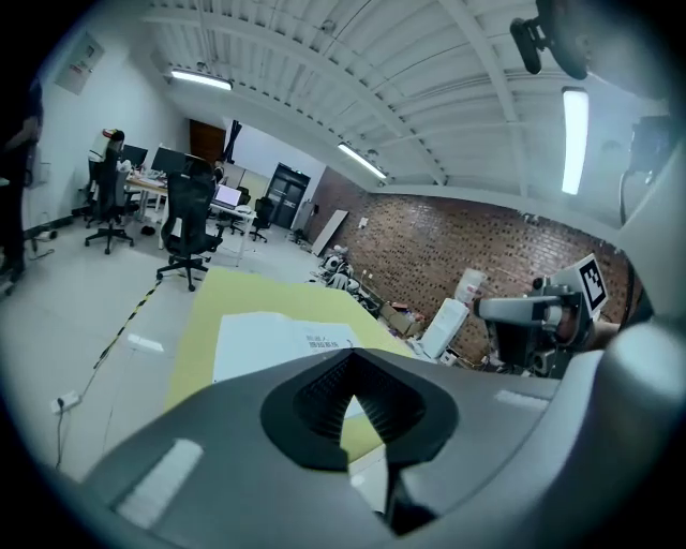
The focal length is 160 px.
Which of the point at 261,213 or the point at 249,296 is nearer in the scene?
the point at 249,296

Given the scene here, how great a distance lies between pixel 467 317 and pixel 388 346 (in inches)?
87.69

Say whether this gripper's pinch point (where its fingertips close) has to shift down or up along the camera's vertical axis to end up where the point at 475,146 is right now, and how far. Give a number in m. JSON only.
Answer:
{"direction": "up", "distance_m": 1.779}

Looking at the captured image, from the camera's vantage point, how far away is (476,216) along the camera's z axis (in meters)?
2.140

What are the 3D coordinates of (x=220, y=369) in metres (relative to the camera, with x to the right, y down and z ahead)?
(-0.205, 0.156, 0.195)

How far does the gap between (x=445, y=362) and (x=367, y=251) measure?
288.7 cm

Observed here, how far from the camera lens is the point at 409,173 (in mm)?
3222

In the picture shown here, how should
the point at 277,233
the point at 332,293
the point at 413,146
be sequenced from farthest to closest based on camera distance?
the point at 277,233 → the point at 413,146 → the point at 332,293

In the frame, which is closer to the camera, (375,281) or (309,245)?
(375,281)

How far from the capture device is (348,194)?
539.5 centimetres

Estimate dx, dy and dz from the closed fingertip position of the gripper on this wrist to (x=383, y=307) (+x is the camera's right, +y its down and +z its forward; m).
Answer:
(0.551, 0.531, 2.485)

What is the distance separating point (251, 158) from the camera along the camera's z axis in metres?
4.059

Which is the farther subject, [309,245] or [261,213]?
[309,245]

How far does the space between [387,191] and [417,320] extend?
3266 millimetres

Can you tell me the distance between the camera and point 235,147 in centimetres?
361.1

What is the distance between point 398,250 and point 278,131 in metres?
3.686

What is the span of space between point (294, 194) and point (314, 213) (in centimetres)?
107.8

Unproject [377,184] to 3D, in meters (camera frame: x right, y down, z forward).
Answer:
(0.820, -2.478, 4.280)

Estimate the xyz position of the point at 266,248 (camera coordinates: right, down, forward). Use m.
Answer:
(-1.924, -0.546, 3.522)

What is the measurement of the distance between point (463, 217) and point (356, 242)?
2.699m

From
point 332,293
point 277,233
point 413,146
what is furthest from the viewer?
point 277,233

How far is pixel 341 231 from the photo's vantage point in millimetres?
5124

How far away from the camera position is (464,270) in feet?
7.107

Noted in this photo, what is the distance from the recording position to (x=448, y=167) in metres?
2.356

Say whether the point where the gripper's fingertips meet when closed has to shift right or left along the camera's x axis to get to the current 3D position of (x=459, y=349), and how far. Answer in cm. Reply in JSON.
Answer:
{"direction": "right", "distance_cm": 159.0}

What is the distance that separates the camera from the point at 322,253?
17.421 feet

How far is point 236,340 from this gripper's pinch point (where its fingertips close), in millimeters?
286
